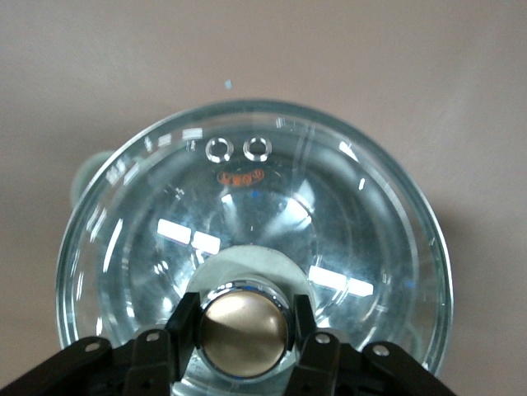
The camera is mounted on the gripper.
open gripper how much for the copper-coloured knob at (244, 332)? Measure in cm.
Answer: 3.6cm
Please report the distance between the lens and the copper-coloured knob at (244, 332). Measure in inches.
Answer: 5.3in
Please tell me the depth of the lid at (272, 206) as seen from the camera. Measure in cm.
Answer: 18.6cm
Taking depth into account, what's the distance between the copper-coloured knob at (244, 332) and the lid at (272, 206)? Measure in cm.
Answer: 7.5cm
